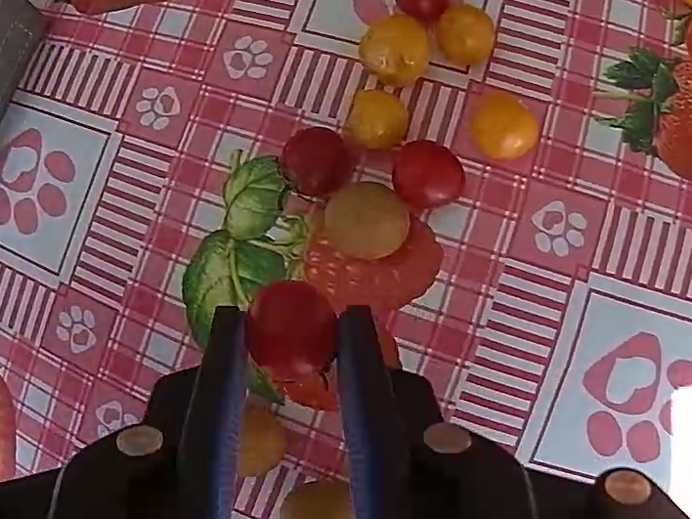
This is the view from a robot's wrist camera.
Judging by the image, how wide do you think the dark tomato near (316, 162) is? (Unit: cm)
~2.3 cm
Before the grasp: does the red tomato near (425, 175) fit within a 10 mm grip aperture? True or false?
false
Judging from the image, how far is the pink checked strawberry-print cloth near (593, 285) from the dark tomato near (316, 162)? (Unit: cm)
~10.4 cm
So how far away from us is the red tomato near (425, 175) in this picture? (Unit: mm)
~189 mm
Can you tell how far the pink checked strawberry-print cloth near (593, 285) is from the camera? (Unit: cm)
~18.2 cm
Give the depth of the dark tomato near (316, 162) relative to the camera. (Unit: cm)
~19.8 cm
